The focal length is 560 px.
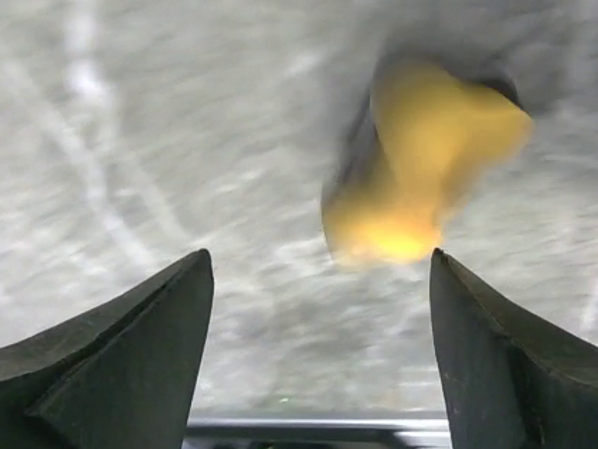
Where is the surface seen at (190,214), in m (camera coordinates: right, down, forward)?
(-0.044, -0.004, 0.233)

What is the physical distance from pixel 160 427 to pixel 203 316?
0.118 feet

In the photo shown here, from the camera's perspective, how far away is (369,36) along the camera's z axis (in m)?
0.145

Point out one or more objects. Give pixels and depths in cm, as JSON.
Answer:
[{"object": "eraser", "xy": [420, 160], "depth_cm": 14.4}]

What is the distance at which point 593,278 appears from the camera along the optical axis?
198 mm

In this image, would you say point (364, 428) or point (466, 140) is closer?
point (466, 140)

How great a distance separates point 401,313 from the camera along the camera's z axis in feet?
0.827

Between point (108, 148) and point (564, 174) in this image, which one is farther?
point (108, 148)

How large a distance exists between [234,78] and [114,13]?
39mm

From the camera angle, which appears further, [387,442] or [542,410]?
[387,442]

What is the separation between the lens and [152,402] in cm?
10.7

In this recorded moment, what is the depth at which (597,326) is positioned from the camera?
22.1 centimetres

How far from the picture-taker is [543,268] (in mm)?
201

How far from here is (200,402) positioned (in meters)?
0.427

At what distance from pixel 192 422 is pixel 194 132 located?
1.095ft

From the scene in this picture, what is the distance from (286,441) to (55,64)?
321 millimetres

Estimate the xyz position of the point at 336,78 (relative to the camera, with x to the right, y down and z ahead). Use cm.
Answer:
(1.1, -4.2, 15.9)

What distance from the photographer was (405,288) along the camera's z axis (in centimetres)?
23.5
